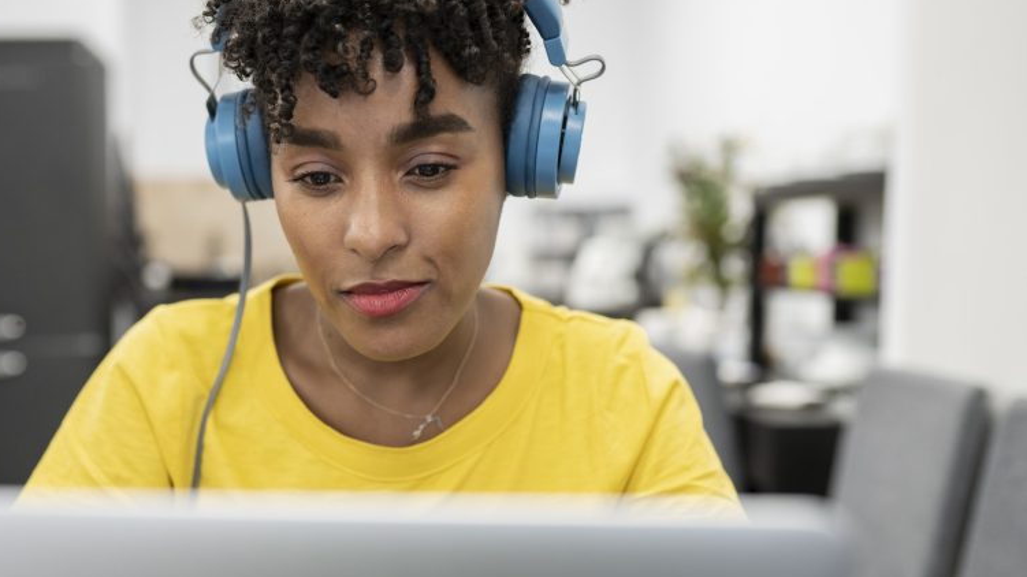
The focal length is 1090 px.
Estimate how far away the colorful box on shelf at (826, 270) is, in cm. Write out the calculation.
Edge pixels: (761, 269), (879, 274)
Real size ≈ 32.6 cm
Size in pixels = sqrt((879 - 761)^2 + (274 - 269)^2) = 118 px
Distance = focal length * real size / size in pixels = 1090 * 32.6 / 118 = 301.1 cm
